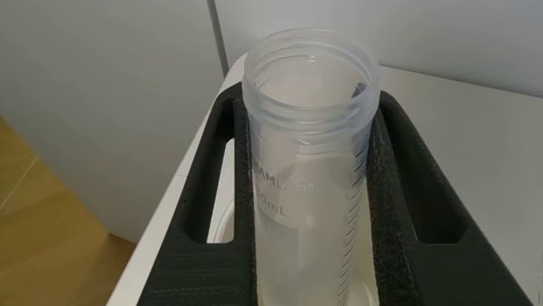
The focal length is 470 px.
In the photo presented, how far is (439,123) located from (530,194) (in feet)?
0.214

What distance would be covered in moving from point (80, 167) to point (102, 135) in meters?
0.209

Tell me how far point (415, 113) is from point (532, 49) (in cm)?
7.6

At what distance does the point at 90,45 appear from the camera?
449 millimetres

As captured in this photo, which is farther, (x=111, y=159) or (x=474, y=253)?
(x=111, y=159)

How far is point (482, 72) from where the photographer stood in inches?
11.87

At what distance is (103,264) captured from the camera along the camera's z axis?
44.08 inches

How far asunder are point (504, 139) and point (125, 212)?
78.5 centimetres

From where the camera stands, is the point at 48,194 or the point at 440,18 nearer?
the point at 440,18

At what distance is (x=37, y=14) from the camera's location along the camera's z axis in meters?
0.436

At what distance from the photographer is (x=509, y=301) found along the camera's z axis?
70 mm

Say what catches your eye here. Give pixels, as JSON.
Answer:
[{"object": "empty clear test tube", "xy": [306, 162]}]

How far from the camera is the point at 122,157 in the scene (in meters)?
0.680

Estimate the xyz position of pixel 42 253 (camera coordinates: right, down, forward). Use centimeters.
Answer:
(-55.5, 24.1, 114.9)

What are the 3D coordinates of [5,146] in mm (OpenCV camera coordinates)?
(-754, -19, 1317)

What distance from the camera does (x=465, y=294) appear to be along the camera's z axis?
0.234ft

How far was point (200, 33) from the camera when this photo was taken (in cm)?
36.4

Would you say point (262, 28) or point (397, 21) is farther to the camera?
point (262, 28)
